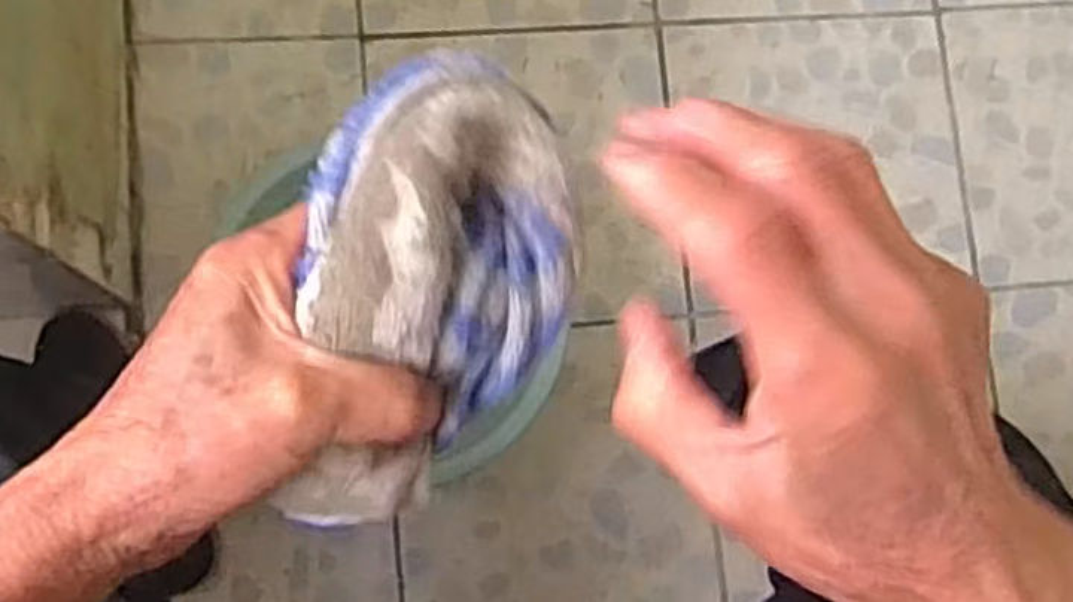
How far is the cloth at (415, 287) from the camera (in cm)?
33.1
